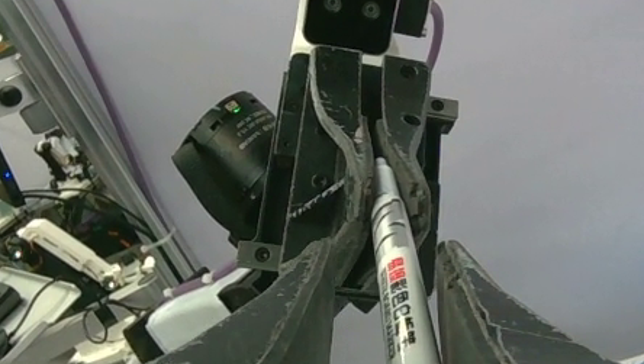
- Pixel (247, 183) or pixel (560, 234), farther from camera?
= pixel (560, 234)
- From pixel (263, 79), how far is pixel (247, 183)? Answer in inches. Round it. Digits only.
= 15
- Distance from pixel (596, 318) to pixel (560, 234)? Answer in inches. Round it. Digits only.
= 5
- Now determine: pixel (596, 318) or pixel (240, 174), which is farther from the camera?
= pixel (596, 318)
